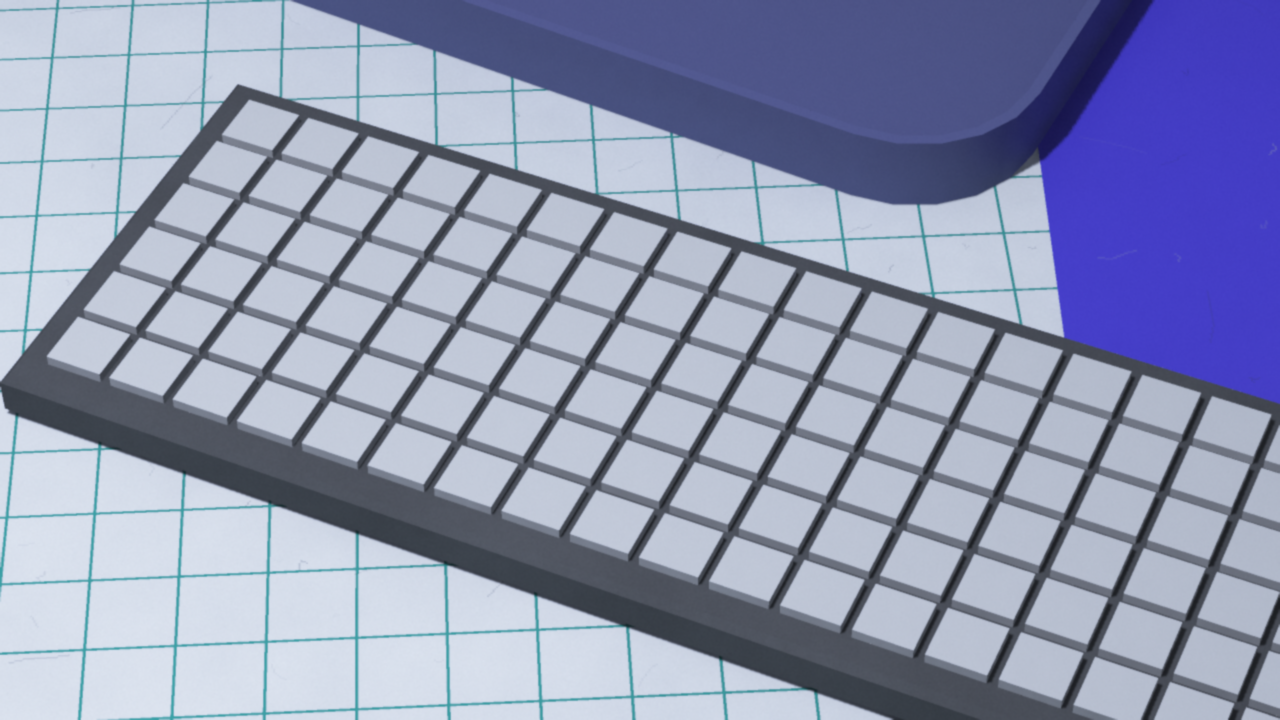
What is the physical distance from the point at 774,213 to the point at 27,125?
0.22 metres

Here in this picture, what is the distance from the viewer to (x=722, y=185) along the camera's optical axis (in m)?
0.95

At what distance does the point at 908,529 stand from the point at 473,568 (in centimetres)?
11.1

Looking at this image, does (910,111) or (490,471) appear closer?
(490,471)

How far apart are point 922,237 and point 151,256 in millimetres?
214

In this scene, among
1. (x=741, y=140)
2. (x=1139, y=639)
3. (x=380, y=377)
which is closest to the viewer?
(x=1139, y=639)

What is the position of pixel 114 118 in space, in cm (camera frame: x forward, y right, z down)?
(97.1, -15.3, -7.0)

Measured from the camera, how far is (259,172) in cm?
93.3

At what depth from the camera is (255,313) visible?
89.4 cm

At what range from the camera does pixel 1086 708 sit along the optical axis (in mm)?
799

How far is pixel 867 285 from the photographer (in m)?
0.90

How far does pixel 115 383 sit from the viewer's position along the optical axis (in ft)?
2.87

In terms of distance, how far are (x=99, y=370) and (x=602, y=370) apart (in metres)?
0.13

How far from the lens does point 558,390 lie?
87.2 cm

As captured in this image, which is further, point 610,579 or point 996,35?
point 996,35

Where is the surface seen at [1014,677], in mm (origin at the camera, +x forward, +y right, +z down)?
(806, 90, 77)

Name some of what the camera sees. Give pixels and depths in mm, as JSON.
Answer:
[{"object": "keyboard", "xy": [680, 428], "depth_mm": 863}]

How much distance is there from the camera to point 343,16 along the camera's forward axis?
3.283 ft
